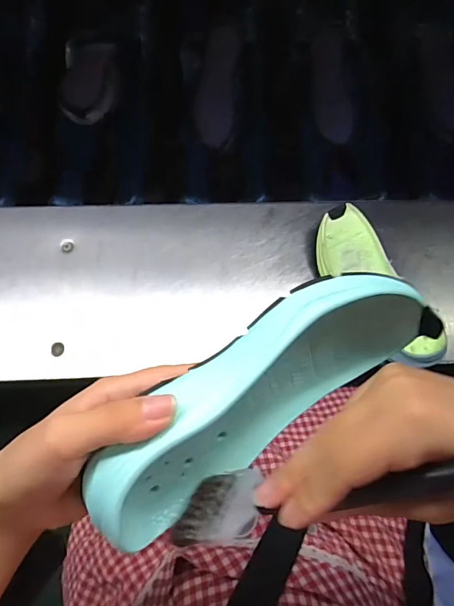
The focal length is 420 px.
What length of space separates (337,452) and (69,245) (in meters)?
0.484

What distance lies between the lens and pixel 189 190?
67.8 cm

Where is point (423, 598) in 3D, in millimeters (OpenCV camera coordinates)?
(189, 283, 411)

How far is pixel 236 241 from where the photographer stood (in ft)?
1.904

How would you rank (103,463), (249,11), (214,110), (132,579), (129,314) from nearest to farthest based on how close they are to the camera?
(103,463) < (132,579) < (129,314) < (214,110) < (249,11)

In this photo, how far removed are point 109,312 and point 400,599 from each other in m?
0.431

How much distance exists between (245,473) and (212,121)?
586mm

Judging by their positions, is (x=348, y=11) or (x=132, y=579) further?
(x=348, y=11)

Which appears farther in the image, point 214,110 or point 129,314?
point 214,110

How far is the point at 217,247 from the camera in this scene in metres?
0.572

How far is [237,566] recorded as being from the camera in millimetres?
348

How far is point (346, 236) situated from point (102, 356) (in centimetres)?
35.4

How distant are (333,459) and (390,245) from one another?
0.478 m

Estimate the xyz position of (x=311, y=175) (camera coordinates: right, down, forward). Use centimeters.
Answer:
(14.0, -21.2, 70.0)

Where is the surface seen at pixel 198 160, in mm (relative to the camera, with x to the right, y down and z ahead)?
(-46, -229, 678)

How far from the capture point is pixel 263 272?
575mm

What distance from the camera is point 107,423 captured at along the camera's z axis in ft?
0.627

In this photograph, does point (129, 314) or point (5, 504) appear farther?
point (129, 314)

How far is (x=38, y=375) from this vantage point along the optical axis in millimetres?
516

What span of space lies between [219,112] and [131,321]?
1.219 feet

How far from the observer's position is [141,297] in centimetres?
54.9

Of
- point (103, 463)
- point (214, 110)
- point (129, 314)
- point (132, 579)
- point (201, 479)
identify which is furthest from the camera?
point (214, 110)

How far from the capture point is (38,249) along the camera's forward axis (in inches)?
22.29
